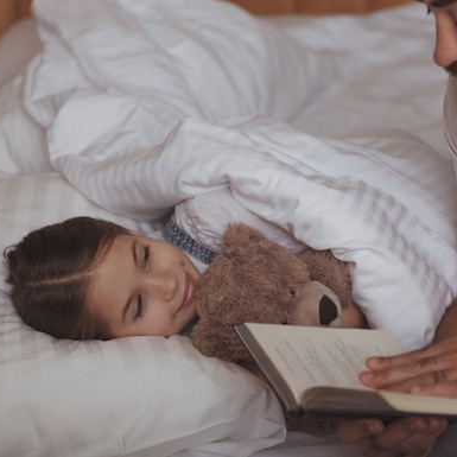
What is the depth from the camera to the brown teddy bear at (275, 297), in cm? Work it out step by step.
Opposite edges: (287, 249), (288, 429)
Real span across the view ≈ 25.2 cm
Span in pixels = √((288 - 287)² + (429 - 249)²) = 180 px
Focal length ≈ 950 px
Distance = focal length · real span / span in pixels = 950 · 25.2 / 180 = 133.0 cm
